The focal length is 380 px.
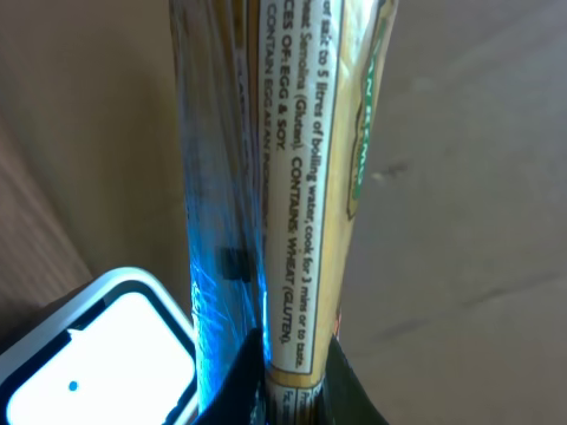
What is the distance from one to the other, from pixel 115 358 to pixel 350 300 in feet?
0.49

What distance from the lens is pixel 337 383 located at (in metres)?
0.07

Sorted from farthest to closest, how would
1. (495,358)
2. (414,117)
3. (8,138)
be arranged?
(8,138) > (495,358) > (414,117)

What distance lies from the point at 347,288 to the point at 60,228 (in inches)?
8.28

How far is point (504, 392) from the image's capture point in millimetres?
253

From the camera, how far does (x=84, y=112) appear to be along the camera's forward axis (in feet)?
0.91

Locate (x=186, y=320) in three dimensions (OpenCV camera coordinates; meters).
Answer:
(-0.054, 0.060, 0.214)

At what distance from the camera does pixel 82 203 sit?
293mm

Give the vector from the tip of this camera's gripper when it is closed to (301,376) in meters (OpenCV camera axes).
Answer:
(0.002, -0.006, -0.028)

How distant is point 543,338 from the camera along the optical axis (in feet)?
0.79

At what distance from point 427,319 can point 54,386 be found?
0.698 ft

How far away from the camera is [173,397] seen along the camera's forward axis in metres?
0.20

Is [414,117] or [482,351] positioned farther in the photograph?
[482,351]

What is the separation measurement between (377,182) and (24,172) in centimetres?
24.5

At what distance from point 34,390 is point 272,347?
13.8 cm

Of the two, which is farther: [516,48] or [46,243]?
[46,243]

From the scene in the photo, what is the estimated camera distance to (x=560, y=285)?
0.23 m

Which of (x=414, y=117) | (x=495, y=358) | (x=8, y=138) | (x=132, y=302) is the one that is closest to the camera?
(x=132, y=302)

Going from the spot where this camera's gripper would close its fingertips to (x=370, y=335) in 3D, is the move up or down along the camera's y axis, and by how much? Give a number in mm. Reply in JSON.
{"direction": "down", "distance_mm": 51}

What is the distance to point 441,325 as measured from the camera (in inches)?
9.94

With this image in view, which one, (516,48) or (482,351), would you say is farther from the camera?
(482,351)

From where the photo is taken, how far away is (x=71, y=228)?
0.945 feet

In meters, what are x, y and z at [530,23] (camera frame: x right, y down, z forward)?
(0.135, -0.103, 0.204)

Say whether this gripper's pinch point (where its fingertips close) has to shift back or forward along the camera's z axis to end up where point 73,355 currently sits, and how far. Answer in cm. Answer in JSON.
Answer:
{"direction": "forward", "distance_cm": 7.2}

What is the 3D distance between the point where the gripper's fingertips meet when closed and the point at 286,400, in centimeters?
2.6

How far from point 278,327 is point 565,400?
0.913 feet

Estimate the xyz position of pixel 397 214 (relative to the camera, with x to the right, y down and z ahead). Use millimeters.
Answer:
(73, 1, 243)
